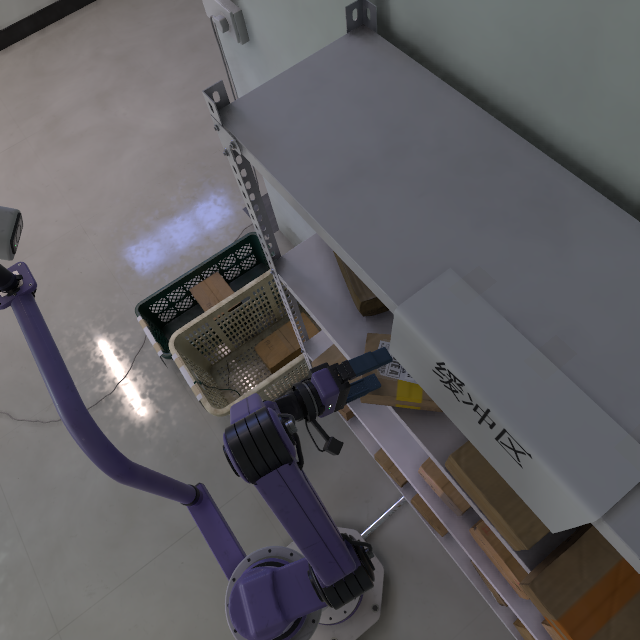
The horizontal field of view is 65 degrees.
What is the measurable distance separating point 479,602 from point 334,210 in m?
1.522

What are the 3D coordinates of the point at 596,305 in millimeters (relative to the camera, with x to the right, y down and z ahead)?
(318, -17, 581)

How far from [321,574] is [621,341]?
18.10 inches

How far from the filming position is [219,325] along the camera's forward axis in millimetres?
1971

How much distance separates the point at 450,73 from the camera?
780mm

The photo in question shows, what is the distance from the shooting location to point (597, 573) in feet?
2.557

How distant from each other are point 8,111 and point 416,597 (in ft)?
11.000

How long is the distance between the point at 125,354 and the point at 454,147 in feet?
6.096

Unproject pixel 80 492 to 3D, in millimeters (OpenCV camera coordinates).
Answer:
(-928, 669, 1956)

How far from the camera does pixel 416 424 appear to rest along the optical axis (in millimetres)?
985

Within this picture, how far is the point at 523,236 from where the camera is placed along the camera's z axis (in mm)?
632

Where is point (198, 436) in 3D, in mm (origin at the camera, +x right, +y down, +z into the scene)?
(-481, 462, 1999)

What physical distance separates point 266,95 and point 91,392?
5.695 ft

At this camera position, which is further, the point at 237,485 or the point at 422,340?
the point at 237,485

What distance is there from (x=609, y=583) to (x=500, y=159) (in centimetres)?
65.8

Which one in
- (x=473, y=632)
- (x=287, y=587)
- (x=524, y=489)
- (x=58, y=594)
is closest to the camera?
(x=524, y=489)

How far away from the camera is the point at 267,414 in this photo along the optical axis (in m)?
0.545

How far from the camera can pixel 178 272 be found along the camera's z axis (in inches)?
92.81

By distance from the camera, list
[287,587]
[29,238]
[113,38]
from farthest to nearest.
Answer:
[113,38] > [29,238] > [287,587]

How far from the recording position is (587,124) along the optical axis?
0.629 meters

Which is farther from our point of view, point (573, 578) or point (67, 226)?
point (67, 226)

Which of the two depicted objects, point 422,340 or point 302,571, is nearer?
point 422,340

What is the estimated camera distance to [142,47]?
123.42 inches
